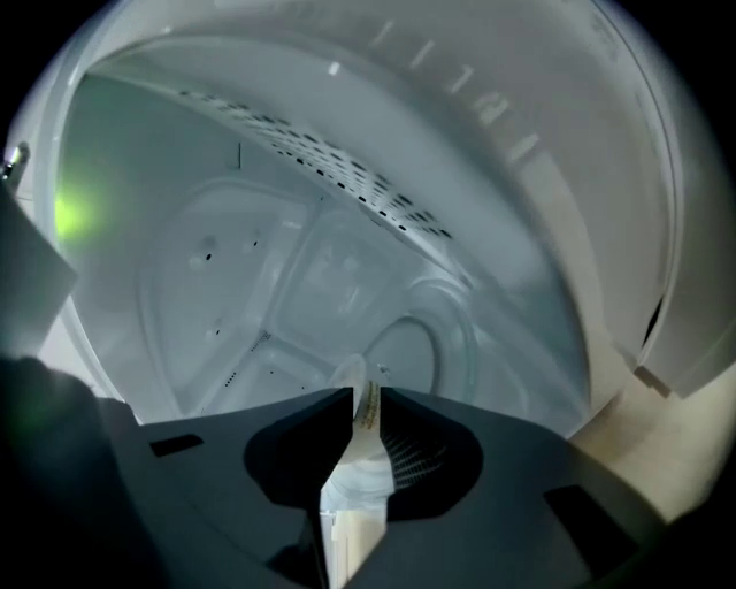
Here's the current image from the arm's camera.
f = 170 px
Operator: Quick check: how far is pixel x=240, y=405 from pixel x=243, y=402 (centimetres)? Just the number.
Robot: 0.7
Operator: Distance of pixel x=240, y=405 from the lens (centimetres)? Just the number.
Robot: 20.6
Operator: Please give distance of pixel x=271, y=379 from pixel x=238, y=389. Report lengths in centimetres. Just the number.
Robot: 6.6
